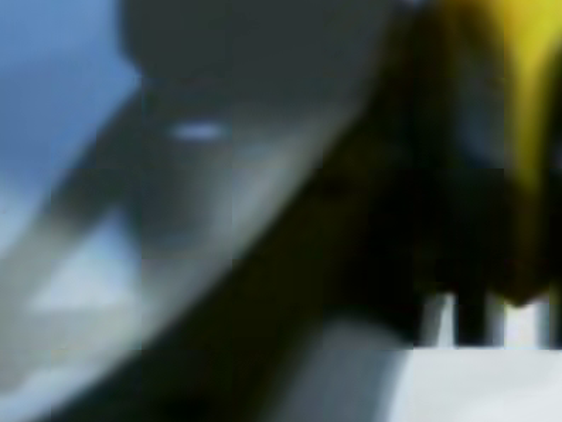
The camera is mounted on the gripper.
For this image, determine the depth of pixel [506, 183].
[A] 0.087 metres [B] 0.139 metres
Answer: [A]
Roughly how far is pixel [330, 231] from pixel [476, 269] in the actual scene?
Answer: 0.023 metres.
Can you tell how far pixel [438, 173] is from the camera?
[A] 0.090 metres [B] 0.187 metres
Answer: [A]
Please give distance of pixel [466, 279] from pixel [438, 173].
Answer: 0.013 metres.
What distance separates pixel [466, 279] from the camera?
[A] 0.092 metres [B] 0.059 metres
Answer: [A]
